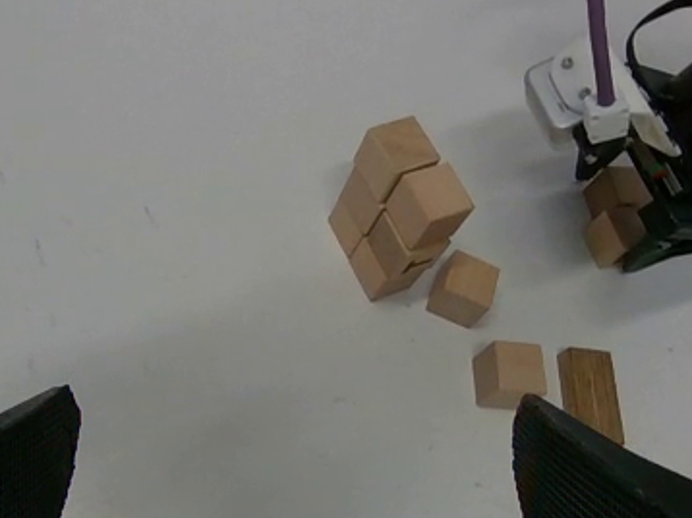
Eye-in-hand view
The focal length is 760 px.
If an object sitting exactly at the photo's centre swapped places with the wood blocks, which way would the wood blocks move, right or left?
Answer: Left.
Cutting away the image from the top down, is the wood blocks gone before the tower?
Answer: No.
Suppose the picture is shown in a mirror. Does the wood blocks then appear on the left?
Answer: Yes.
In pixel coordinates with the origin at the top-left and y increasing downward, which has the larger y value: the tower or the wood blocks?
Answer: The wood blocks.
